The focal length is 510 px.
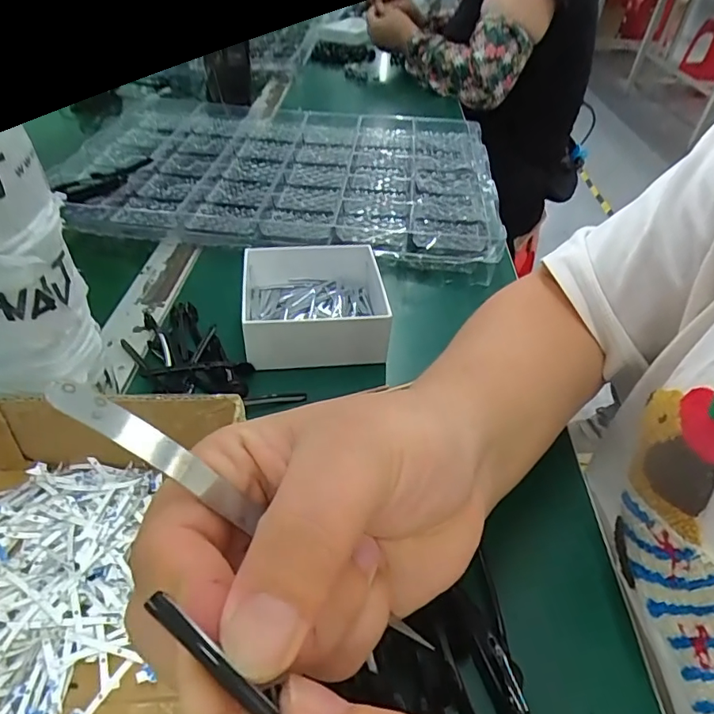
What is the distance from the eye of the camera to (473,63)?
862mm

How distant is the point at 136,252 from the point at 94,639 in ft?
1.196

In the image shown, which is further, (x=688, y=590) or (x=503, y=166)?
(x=503, y=166)

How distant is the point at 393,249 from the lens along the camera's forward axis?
46.1 centimetres

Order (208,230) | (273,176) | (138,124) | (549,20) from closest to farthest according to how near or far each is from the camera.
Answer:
1. (208,230)
2. (273,176)
3. (138,124)
4. (549,20)

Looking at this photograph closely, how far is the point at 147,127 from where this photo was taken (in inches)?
25.09

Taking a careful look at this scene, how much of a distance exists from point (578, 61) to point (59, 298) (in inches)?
41.47

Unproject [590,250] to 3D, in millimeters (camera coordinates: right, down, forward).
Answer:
(132, -60, 289)

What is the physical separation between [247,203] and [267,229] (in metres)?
0.072

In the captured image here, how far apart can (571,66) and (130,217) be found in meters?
0.896

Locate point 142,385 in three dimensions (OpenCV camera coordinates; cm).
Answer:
(-14.5, 1.9, 34.4)

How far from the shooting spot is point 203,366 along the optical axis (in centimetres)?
35.4

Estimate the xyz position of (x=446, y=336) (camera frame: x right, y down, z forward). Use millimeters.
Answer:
(85, -20, 484)

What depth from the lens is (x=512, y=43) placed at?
848 millimetres

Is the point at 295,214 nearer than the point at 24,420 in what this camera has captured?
No

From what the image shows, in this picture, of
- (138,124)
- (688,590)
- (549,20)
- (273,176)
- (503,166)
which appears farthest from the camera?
(503,166)

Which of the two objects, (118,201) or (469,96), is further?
(469,96)

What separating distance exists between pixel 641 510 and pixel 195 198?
45.9cm

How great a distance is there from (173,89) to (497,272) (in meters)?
0.751

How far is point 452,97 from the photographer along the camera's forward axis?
34.39 inches

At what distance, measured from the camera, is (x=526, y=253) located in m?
1.267

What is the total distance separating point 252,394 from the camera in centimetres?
34.6

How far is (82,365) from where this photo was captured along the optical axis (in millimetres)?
284
